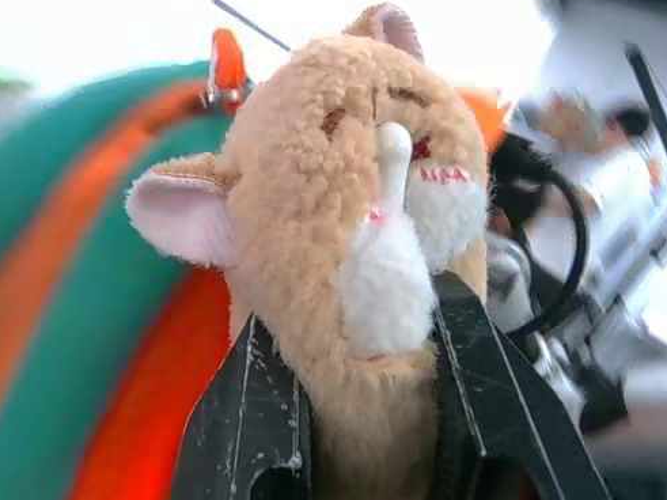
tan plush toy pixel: x=343, y=249
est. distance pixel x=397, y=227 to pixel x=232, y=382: 31 mm
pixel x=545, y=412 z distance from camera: 63 mm
